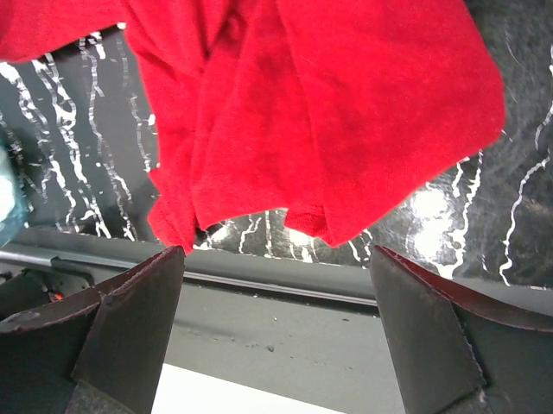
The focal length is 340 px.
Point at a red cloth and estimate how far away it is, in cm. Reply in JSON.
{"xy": [317, 108], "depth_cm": 20.2}
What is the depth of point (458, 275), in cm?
23.9
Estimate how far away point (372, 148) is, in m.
0.199
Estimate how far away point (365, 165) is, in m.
0.203
